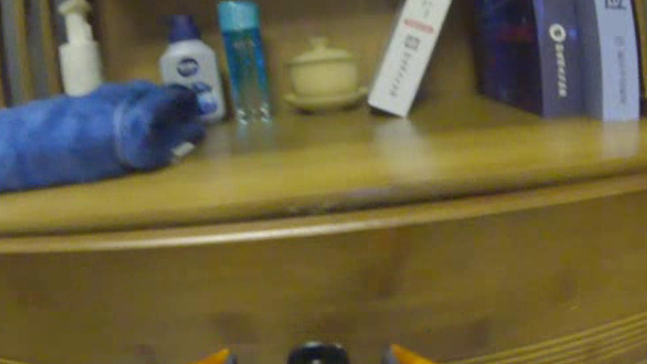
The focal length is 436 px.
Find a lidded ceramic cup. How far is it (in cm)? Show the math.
Position in the image: (324, 73)
Edge pixels: (287, 74), (361, 74)
Size in pixels = 361 - 287 = 74 px
Physical size ≈ 6.9 cm
Distance from the camera = focal length · physical size / size in pixels = 436 · 6.9 / 74 = 40.7 cm
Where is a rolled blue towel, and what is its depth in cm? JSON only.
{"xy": [70, 137], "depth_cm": 22.8}
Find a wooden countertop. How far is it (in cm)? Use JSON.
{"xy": [384, 167], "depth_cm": 20.2}
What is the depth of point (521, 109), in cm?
32.6
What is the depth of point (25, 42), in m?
0.339
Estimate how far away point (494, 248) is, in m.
0.167
